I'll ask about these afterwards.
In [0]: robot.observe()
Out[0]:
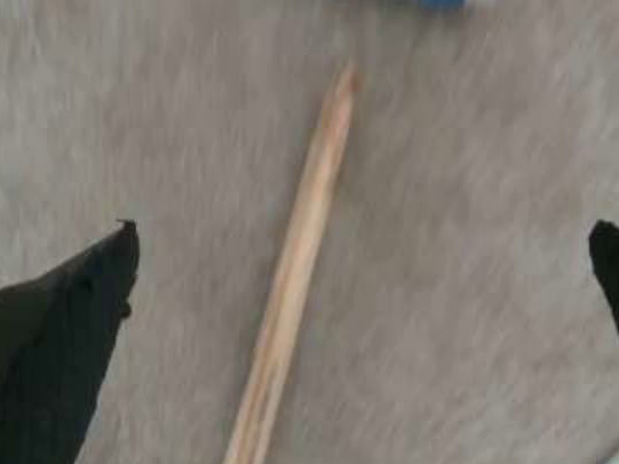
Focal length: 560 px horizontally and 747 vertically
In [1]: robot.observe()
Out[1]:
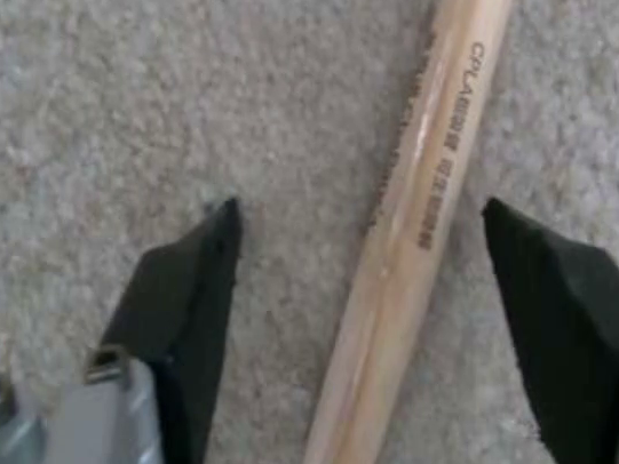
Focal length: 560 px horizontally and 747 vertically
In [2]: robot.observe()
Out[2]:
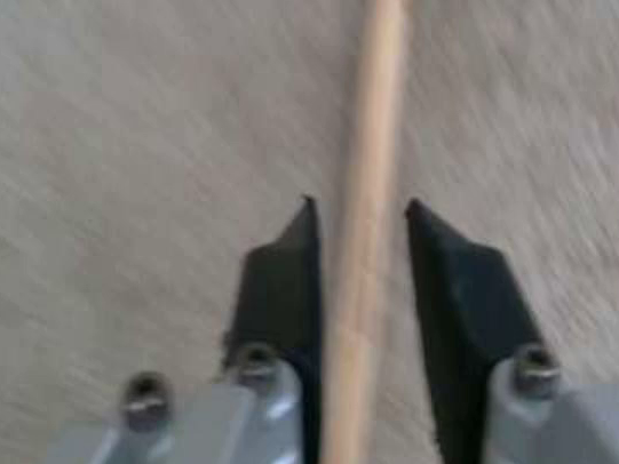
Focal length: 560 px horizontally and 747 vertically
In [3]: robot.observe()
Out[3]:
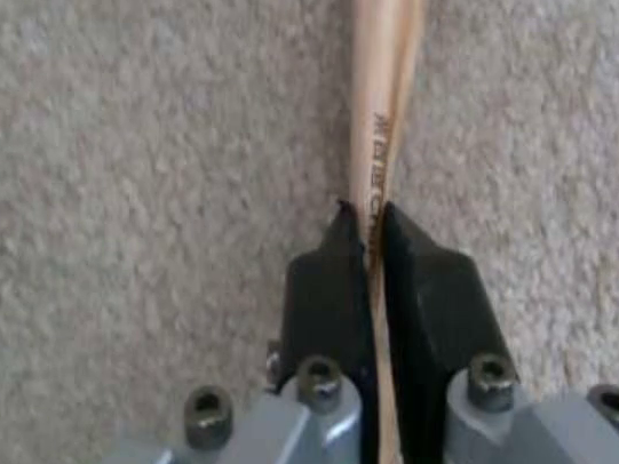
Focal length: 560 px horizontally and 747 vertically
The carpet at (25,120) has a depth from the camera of 0.120 meters.
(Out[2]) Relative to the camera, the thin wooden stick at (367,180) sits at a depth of 0.206 meters.
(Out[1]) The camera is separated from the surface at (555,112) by 0.139 meters.
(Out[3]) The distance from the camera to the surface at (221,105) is 0.132 meters.
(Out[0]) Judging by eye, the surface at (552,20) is 0.224 meters from the camera.
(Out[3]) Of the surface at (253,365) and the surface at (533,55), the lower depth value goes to the surface at (253,365).
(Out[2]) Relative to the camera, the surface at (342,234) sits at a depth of 0.204 meters.
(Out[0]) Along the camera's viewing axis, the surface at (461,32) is 0.220 meters out.
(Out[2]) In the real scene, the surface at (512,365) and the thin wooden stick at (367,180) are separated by 0.123 meters, point to point.
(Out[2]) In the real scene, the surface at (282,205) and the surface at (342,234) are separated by 0.024 meters, point to point.
